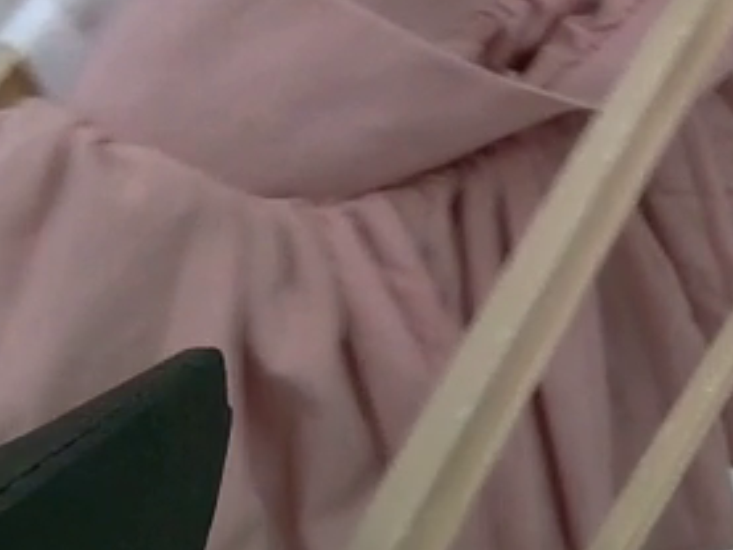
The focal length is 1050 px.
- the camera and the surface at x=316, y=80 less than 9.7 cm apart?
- no
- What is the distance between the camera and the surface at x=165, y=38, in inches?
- 8 in
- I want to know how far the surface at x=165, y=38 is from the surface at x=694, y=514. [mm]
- 239 mm
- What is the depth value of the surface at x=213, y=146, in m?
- 0.20 m
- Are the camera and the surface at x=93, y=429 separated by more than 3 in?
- yes
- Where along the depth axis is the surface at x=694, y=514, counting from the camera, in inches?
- 13 in
